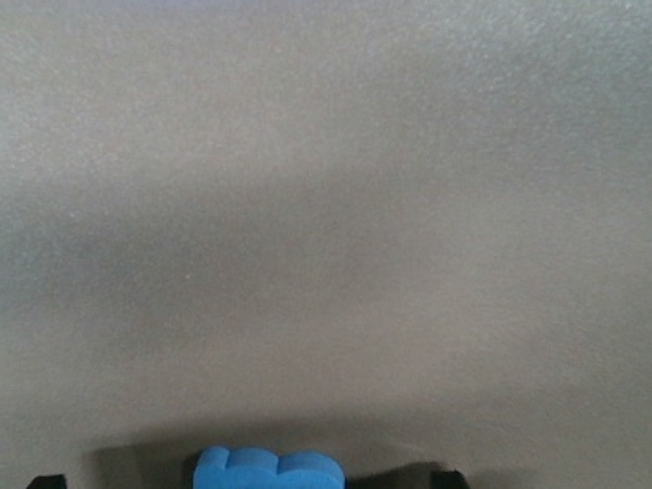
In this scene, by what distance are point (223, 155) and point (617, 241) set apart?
0.294 ft

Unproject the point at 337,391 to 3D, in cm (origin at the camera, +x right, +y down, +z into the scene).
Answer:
(0.3, 3.5, 14.7)

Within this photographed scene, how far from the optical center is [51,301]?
0.14 metres

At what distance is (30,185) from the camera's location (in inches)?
5.41

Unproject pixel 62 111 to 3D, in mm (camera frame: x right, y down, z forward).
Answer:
(-59, -30, 134)

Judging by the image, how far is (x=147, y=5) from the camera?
5.11 inches

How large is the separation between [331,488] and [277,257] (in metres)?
0.06

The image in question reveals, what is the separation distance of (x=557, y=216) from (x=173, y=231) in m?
0.09

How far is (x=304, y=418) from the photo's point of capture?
0.15 m

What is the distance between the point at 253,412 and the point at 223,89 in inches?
3.01

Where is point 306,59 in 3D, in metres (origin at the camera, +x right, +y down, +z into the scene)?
(-0.004, -0.040, 0.132)

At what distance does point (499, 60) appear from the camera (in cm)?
13.2

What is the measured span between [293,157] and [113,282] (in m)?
0.05

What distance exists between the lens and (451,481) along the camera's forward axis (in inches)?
5.52

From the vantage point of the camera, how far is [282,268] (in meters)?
0.14

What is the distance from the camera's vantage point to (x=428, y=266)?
0.14 meters

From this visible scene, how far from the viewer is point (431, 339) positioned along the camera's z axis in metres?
0.14
